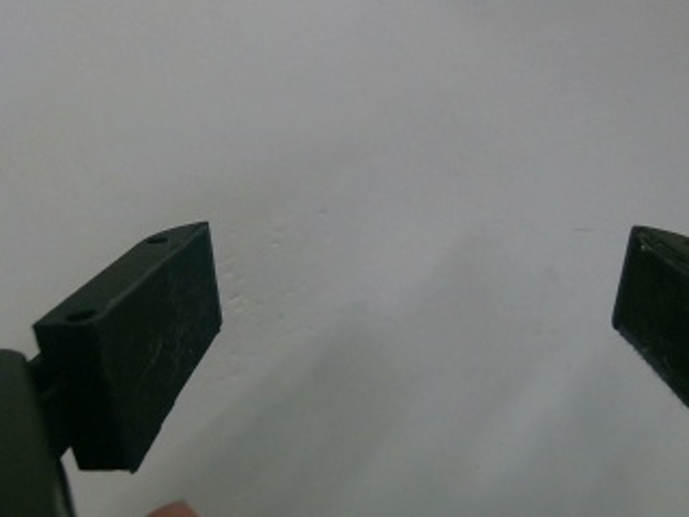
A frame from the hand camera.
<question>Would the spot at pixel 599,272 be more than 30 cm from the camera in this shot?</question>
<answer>No.</answer>
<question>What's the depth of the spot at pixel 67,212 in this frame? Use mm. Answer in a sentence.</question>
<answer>The distance from the camera to the spot at pixel 67,212 is 163 mm.</answer>
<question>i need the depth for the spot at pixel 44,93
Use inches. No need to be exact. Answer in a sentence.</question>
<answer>The range from the camera to the spot at pixel 44,93 is 7 in.</answer>
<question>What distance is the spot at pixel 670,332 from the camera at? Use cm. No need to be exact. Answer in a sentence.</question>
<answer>In this image, the depth of the spot at pixel 670,332 is roughly 8 cm.</answer>
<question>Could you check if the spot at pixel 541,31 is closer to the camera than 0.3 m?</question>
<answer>Yes.</answer>
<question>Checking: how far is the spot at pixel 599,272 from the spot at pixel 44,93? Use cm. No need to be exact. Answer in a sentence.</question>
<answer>Going straight from the spot at pixel 599,272 to the spot at pixel 44,93 covers 22 cm.</answer>
